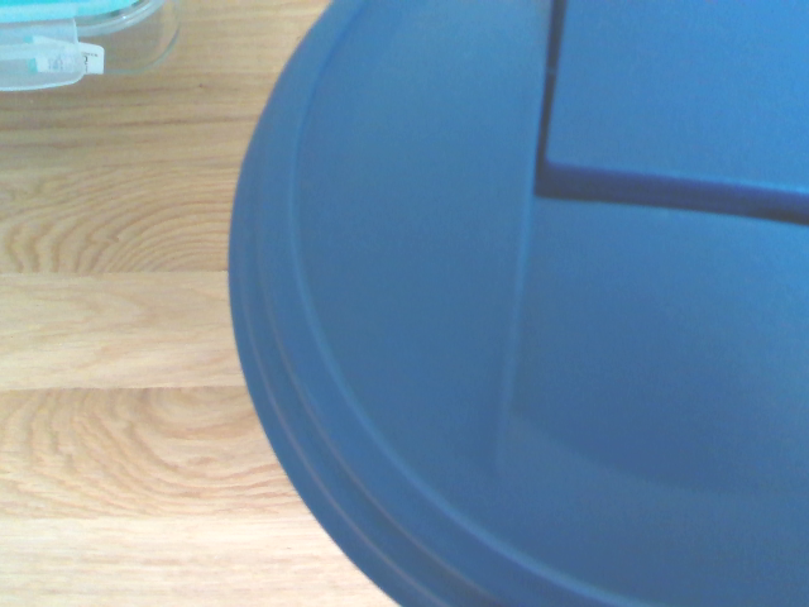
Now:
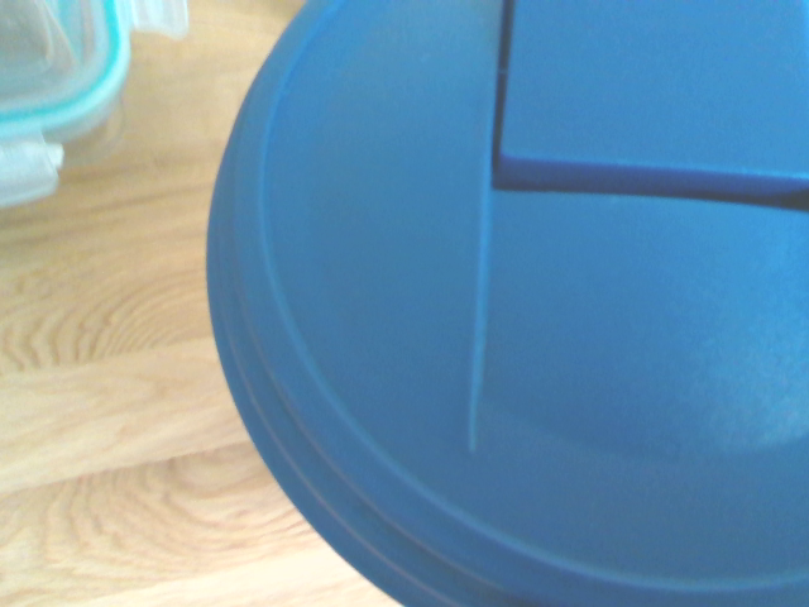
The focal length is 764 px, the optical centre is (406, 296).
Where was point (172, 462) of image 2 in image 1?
[146, 392]
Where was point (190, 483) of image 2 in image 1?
[158, 418]
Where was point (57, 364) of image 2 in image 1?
[55, 271]
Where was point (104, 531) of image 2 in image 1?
[59, 451]
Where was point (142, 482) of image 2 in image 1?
[110, 407]
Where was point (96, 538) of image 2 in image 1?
[50, 456]
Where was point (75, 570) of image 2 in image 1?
[21, 485]
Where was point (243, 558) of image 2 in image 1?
[195, 509]
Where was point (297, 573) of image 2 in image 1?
[249, 538]
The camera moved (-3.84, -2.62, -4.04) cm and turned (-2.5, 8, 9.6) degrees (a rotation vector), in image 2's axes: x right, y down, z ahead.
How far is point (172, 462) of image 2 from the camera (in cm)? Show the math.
In image 1: (146, 392)
Lens distortion: small
With the camera's turn undone = (146, 392) rotated by (2.5, -8, -9.6) degrees = (41, 416)
Disparity in x = 41 - 172 = -131 px
Pixels from centre = 41 - 406 = -365 px
Depth = (focal length × move right - pixels from centre × move ahead) / disparity = (764 × (-3.84) - (-365) × (-4.04)) / (-131) = (-2933.76 - 1474.6) / (-131) = -4408.36 / (-131) = 33.7 cm
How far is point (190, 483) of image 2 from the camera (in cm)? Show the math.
In image 1: (158, 418)
Lens distortion: small
With the camera's turn undone = (158, 418) rotated by (2.5, -8, -9.6) degrees = (59, 441)
Disparity in x = 59 - 190 = -131 px
Pixels from centre = 59 - 406 = -347 px
Depth = (focal length × move right - pixels from centre × move ahead) / disparity = (764 × (-3.84) - (-347) × (-4.04)) / (-131) = (-2933.76 - 1401.88) / (-131) = -4335.64 / (-131) = 33.1 cm
